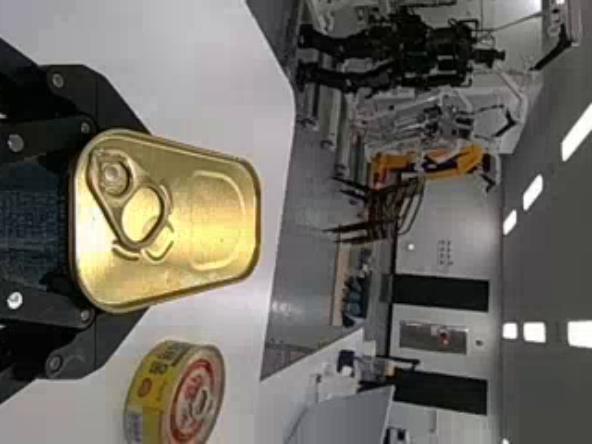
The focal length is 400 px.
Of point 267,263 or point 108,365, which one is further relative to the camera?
point 267,263

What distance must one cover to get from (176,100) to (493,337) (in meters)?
8.276

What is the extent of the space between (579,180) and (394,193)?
2.604 m

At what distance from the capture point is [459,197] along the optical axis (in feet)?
25.090

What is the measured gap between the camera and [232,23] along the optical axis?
0.370 metres

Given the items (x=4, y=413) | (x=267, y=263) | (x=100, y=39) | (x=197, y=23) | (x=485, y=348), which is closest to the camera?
(x=4, y=413)

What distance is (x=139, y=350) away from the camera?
273 mm

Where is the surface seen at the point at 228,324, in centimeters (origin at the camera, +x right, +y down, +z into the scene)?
(-6.4, 9.9, 38.9)

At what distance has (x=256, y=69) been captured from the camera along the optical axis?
422 millimetres

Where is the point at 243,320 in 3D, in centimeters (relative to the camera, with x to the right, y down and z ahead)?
(-5.4, 10.3, 42.0)

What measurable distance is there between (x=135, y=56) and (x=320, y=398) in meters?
1.056

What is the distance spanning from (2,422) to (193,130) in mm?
216

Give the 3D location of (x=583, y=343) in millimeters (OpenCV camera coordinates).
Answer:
(3120, 1319, 4126)

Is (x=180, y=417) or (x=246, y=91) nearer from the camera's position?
(x=180, y=417)

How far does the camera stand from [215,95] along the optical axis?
349 millimetres

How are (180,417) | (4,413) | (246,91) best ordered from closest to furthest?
(4,413) < (180,417) < (246,91)

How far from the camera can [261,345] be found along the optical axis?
0.467m

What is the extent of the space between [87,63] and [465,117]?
3.636 meters

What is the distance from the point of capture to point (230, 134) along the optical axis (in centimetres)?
37.8

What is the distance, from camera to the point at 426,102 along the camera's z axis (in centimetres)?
354.9

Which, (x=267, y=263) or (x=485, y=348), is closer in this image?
(x=267, y=263)

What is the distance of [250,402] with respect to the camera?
1.457 ft

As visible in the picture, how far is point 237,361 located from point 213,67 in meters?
0.283
